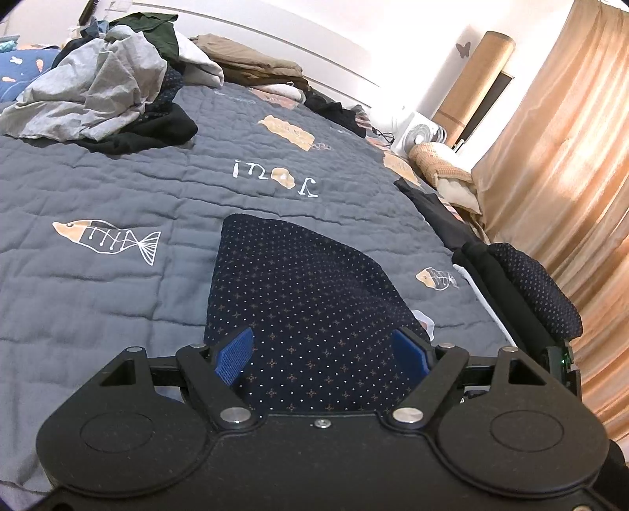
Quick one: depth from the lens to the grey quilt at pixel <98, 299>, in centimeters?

Depth: 20.5cm.

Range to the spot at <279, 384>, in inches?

That's 7.1in.

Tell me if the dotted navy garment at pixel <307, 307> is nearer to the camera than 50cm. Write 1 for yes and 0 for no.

1

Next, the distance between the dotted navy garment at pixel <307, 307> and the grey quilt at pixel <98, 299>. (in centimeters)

About 19.1cm, straight-line.

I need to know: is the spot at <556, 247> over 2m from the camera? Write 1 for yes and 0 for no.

0

